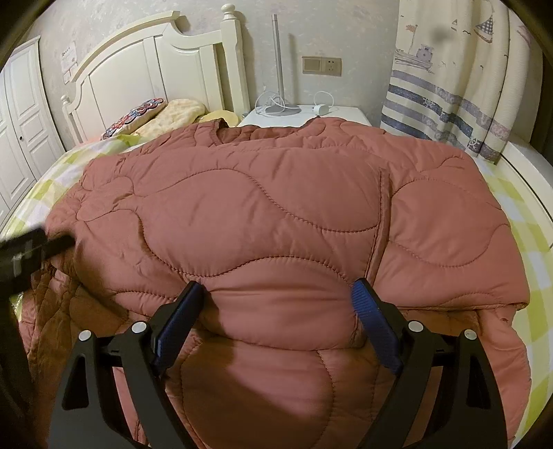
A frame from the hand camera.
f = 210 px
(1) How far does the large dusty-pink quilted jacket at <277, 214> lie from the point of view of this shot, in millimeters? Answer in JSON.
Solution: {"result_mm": 110}
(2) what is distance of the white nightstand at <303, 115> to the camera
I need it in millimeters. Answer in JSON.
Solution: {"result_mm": 754}
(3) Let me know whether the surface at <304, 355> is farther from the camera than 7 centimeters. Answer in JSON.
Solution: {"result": true}
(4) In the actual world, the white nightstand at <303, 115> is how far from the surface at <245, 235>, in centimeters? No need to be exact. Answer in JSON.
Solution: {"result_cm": 80}
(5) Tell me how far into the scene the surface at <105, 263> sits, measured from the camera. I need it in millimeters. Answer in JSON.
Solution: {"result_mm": 108}
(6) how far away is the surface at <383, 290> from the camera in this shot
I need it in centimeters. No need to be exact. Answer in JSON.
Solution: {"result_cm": 10}
